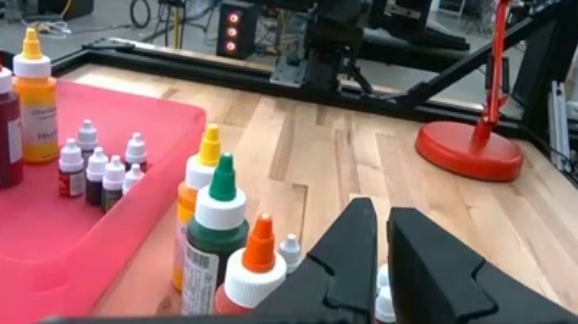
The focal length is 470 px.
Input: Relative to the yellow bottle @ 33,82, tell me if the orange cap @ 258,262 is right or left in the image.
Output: right
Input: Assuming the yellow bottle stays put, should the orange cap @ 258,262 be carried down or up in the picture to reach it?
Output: up
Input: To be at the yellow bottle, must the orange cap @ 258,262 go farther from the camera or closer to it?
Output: farther
